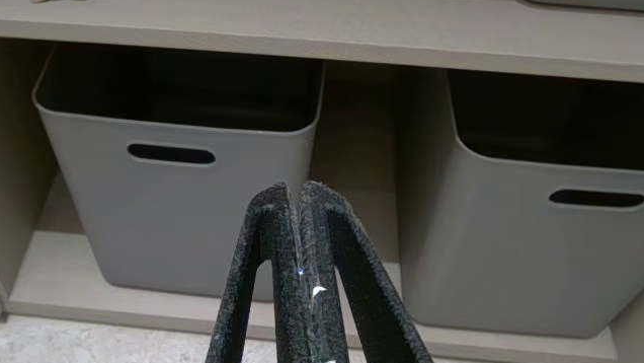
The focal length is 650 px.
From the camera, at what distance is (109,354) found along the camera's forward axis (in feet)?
2.441

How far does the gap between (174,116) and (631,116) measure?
55.7 cm

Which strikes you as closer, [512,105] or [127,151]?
[127,151]

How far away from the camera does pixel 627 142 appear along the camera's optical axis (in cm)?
78.8

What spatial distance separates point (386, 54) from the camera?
46.9 centimetres

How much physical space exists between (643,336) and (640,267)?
0.371 ft

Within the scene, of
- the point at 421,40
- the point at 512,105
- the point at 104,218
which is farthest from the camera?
the point at 512,105

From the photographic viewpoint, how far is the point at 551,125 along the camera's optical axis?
0.957 m

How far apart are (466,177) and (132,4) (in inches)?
11.93

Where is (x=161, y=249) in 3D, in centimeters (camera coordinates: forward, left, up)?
(69.0, 17.6, -7.4)

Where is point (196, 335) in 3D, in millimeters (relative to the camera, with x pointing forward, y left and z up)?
(782, 156, -189)

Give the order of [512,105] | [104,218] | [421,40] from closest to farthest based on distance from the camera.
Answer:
[421,40] → [104,218] → [512,105]

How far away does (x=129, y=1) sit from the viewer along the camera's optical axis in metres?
0.475

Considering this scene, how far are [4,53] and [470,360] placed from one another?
2.098 feet

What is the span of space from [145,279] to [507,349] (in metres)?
0.427

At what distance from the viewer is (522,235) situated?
2.032 feet

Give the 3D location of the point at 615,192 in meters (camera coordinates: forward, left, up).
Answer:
(0.569, -0.239, -0.010)

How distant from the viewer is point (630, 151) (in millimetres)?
777

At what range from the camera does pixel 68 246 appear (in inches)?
31.15

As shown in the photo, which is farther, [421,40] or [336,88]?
[336,88]

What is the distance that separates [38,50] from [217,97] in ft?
0.779

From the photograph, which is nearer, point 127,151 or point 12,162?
point 127,151

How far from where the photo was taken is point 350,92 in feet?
3.450
